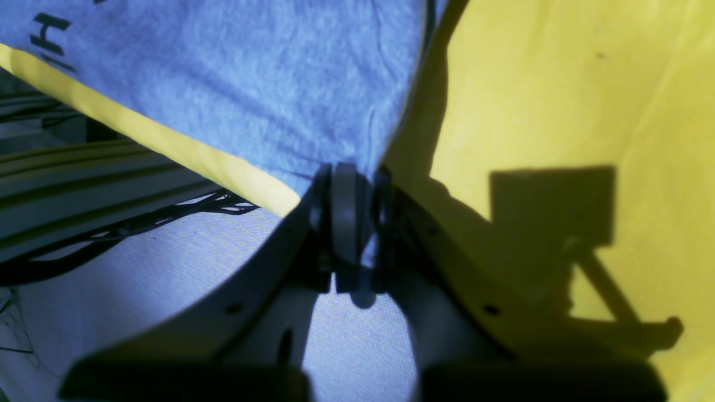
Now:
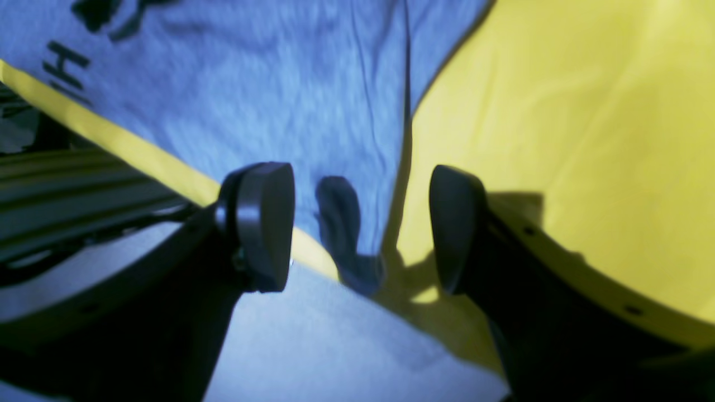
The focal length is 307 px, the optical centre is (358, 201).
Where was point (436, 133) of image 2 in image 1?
[488, 57]
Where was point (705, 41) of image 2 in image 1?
out of view
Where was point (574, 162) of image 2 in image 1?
[692, 79]
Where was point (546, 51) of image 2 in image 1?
out of view
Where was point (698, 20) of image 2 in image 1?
out of view
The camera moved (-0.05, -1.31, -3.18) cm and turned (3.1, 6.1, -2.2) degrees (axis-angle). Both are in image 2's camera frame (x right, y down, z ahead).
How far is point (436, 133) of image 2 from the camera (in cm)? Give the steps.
In image 1: (488, 57)
Lens distortion: small
Corrected for the turn = (488, 57) rotated by (-3.1, -6.1, 2.2) degrees = (453, 86)
Disparity in y = 86 - 133 = -47 px
Pixels from centre = 86 - 201 = -115 px
Depth = (focal length * move down - pixels from centre * move ahead) / disparity = (307 * (-1.31) - (-115) * (-3.18)) / (-47) = (-402.17 - 365.7) / (-47) = -767.87 / (-47) = 16.3 cm
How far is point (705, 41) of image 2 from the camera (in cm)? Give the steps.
In image 1: out of view, so can't triangulate
Depth by eye ~ 12.6 cm
